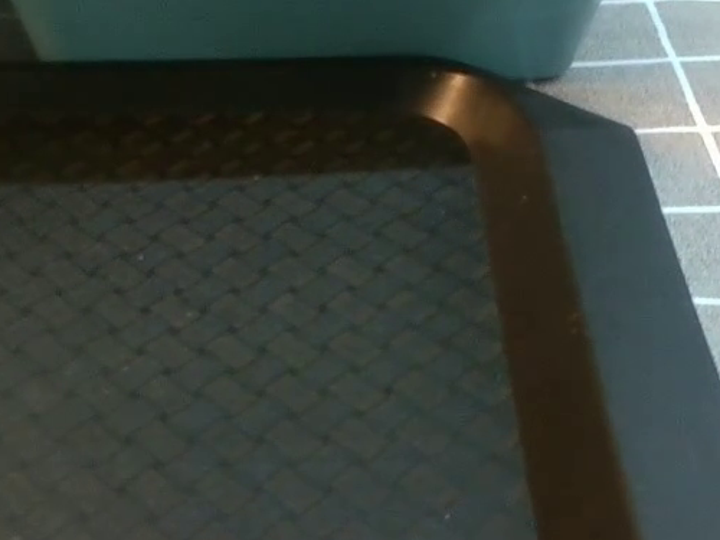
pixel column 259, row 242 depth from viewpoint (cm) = 36.0
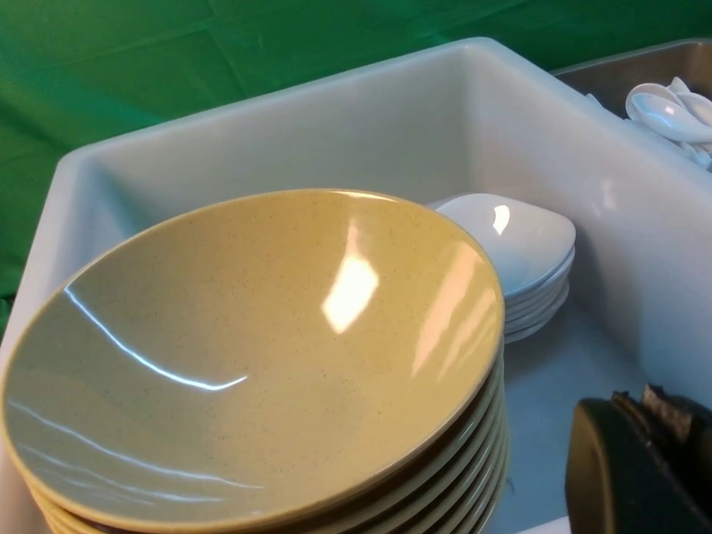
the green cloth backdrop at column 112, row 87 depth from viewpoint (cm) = 67.2
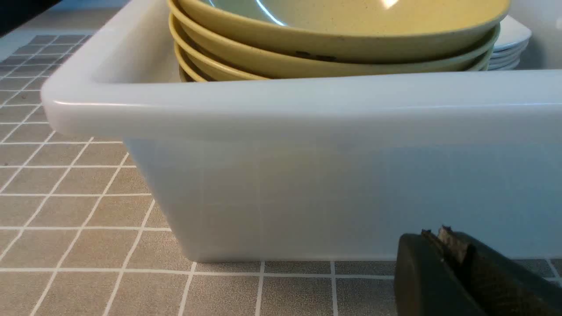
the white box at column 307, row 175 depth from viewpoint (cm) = 18.9
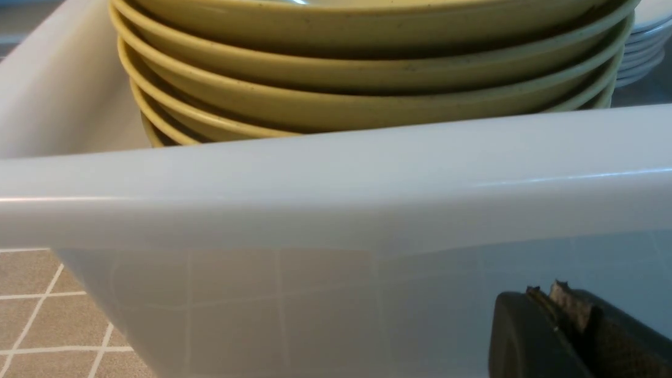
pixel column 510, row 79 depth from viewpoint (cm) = 17.3
